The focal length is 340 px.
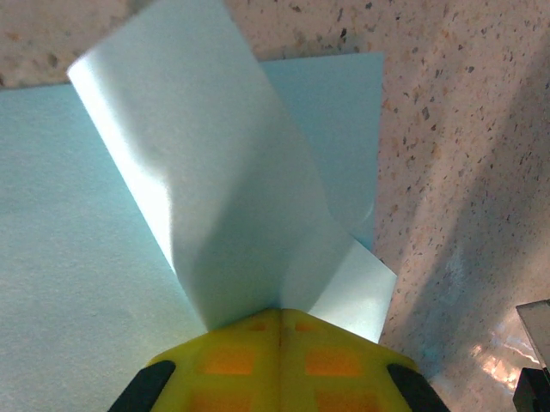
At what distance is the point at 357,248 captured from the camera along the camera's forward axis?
0.105 meters

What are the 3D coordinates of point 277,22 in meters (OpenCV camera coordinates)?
(0.000, -0.038, 0.069)

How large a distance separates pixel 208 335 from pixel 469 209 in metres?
0.128

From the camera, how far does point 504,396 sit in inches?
11.93

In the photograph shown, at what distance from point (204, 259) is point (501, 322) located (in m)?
0.245

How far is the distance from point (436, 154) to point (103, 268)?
11.1 cm

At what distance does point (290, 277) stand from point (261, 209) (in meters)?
0.023

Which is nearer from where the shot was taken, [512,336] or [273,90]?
[273,90]

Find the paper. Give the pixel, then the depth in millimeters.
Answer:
(216, 172), 68 millimeters

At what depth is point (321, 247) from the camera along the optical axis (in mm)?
94

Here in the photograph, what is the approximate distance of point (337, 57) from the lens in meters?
0.080

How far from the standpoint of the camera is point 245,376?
6.0 centimetres

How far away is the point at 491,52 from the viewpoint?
122 millimetres

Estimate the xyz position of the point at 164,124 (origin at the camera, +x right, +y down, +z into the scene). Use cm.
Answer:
(-2.0, -1.5, 6.0)

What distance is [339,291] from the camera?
104mm

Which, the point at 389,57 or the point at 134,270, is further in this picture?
the point at 389,57

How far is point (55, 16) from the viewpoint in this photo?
0.048 m
